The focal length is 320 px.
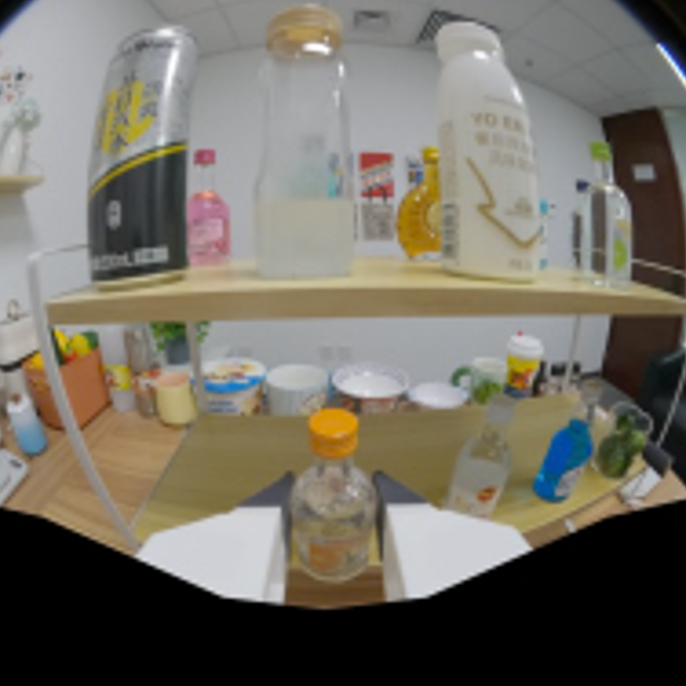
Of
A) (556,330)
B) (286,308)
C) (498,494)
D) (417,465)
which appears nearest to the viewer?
(286,308)

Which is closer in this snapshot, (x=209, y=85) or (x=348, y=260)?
(x=348, y=260)

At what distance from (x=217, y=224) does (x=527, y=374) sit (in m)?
0.665

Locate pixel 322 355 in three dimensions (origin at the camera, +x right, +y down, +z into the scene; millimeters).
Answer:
(-129, 85, 2070)

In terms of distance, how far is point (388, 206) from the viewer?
180.8 centimetres

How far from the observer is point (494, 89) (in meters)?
0.098

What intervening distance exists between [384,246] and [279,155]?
1.865 metres

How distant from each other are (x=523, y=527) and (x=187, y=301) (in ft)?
0.830

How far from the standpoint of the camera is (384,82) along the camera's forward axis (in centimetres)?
154.1

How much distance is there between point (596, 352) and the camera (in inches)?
88.95

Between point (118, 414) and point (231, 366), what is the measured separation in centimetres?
31.1

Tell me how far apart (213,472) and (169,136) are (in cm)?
25.0

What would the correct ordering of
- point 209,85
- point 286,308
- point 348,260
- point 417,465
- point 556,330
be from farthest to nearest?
point 556,330, point 209,85, point 417,465, point 348,260, point 286,308

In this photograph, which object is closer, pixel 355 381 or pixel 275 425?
pixel 275 425

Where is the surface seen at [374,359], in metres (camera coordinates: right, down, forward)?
(0.205, 0.110, 2.099)

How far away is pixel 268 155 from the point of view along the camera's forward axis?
0.110 m

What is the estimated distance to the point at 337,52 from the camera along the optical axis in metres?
0.103

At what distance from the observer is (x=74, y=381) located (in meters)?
0.465

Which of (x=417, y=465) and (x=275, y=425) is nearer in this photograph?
(x=417, y=465)

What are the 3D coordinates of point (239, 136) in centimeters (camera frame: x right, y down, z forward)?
(-63.6, -128.1, 160.6)

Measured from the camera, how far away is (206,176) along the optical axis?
8.40 inches

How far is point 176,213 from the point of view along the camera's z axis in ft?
0.407

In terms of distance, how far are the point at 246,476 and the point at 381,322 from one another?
5.999 feet
